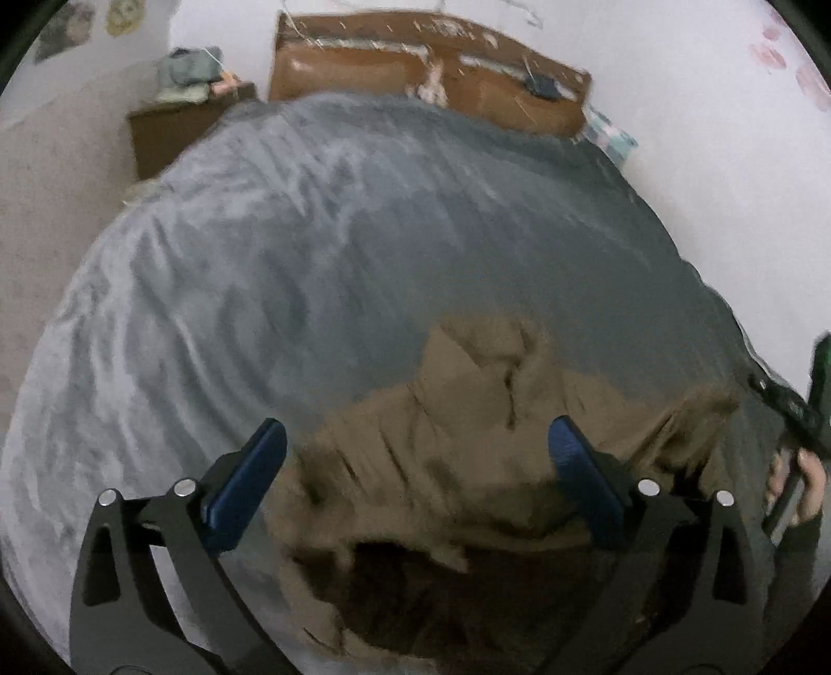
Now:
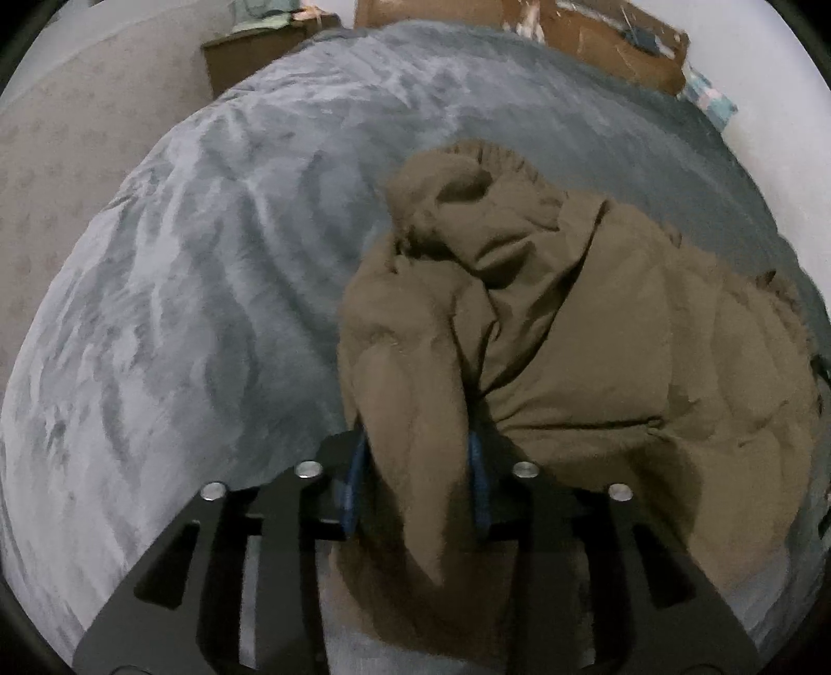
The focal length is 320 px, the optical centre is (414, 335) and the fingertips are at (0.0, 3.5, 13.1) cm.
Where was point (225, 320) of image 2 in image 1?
[185, 450]
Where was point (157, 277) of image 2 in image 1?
[120, 406]
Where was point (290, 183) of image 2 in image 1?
[211, 324]
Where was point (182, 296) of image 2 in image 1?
[147, 429]
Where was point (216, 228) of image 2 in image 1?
[160, 368]
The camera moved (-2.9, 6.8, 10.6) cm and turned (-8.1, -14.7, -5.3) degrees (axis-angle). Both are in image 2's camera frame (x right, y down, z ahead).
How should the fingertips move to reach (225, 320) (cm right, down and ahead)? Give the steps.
In image 1: (185, 450)
Lens distortion: too large to triangulate
Depth: about 20.1 cm
Right of the camera: about -13.5 cm
Down from the camera: about -1.0 cm
From the fingertips = (right, down, depth) - fingertips = (-13.5, -1.0, 20.1) - (0.0, 3.5, 13.1) = (-13.5, -4.5, 7.0) cm
Would closing now pinch that exact spot? no
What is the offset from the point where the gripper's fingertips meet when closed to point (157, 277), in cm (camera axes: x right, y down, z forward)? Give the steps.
In image 1: (120, 406)
Lens distortion: too large to triangulate
Depth: about 21.2 cm
Right of the camera: about -22.7 cm
Down from the camera: about -5.1 cm
From the fingertips = (right, down, depth) - fingertips = (-22.7, -5.1, 21.2) - (0.0, 3.5, 13.1) = (-22.7, -8.6, 8.1) cm
Would closing now pinch that exact spot? no
